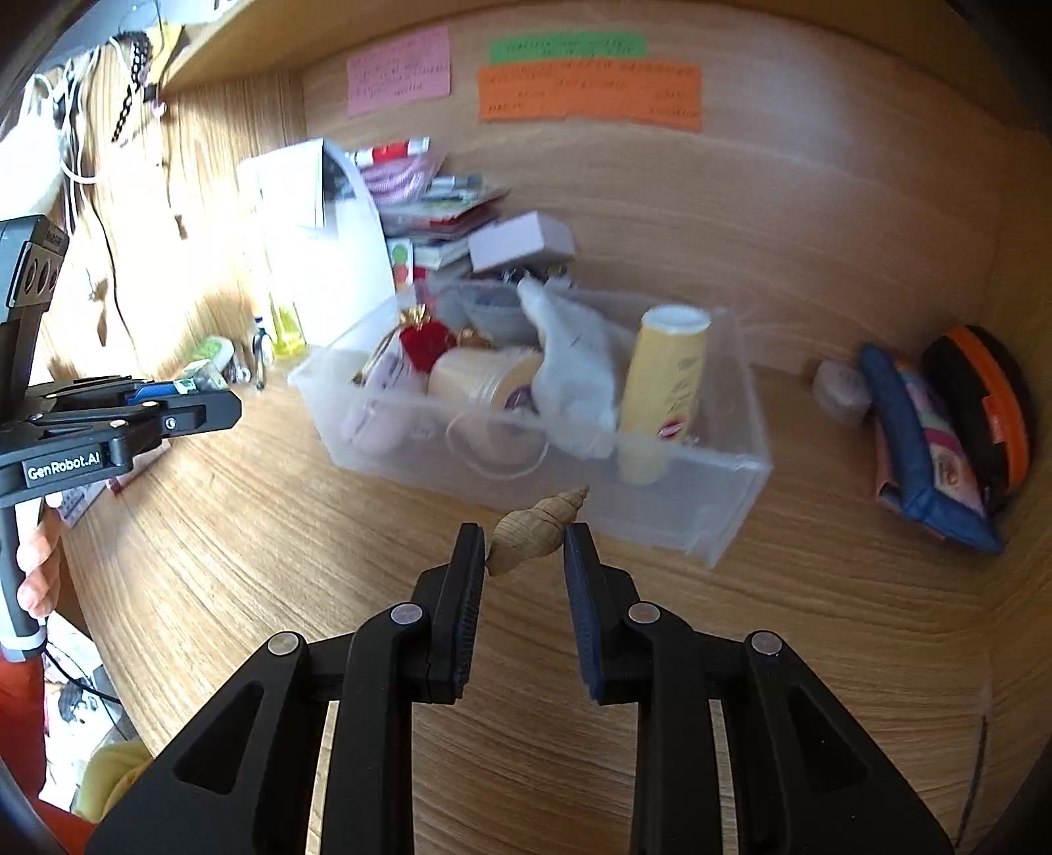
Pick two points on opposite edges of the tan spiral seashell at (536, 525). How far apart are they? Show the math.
Actual size ≈ 1.6 cm
Opposite edges: (529, 508), (548, 554)
Apparent size = √((548 - 529)² + (554 - 508)²) = 50 px
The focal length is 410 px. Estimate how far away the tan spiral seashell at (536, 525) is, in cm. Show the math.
Depth = focal length × actual size / apparent size = 410 × 1.6 / 50 = 13.1 cm
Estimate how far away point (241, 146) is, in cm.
29.9
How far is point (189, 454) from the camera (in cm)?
27.5
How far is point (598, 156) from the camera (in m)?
0.295
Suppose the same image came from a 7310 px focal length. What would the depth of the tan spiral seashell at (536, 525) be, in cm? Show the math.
Depth = focal length × actual size / apparent size = 7310 × 1.6 / 50 = 233.9 cm
